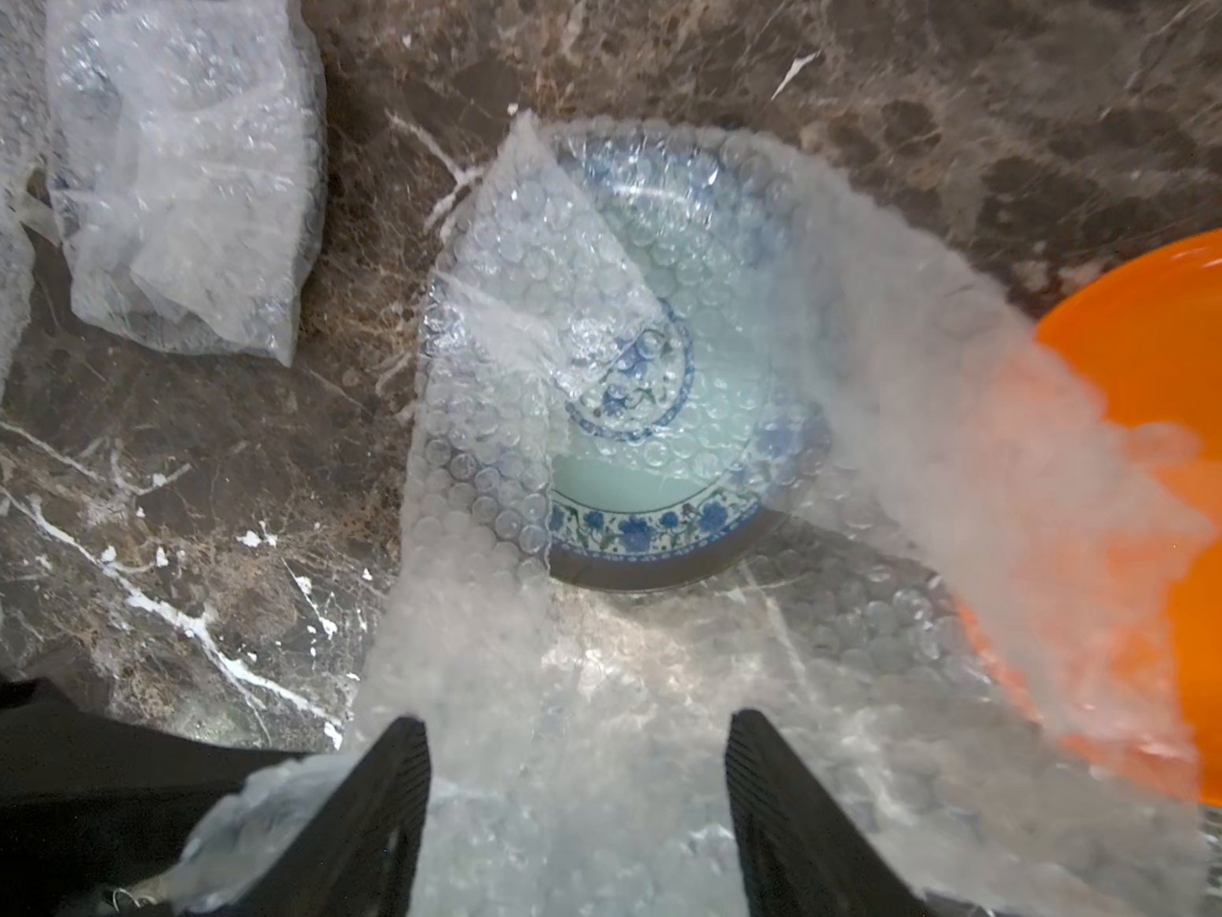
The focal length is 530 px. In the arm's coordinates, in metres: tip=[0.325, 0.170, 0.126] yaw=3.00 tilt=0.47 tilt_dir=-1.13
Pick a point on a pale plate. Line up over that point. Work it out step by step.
Pale plate: at (607, 479)
Spot straight below the gripper: (654, 570)
Error right in the picture: about -0.020 m
Error up in the picture: about 0.028 m
Picture right, in the arm's axes = (cos(yaw), sin(yaw)) = (cos(3.00), sin(3.00)) = (-0.990, 0.141)
Picture up, in the arm's axes = (-sin(yaw), cos(yaw)) = (-0.141, -0.990)
Move = error right * picture right + error up * picture up = -0.020 * (-0.990, 0.141) + 0.028 * (-0.141, -0.990) = (0.016, -0.031) m
Goal = tip + move = (0.325, 0.170) + (0.016, -0.031) = (0.341, 0.139) m
Length of the move = sqrt(0.016^2 + (-0.031)^2) = 0.035 m
Lined up before the move (within 0.02 m)? 0.035 >= 0.02, so no
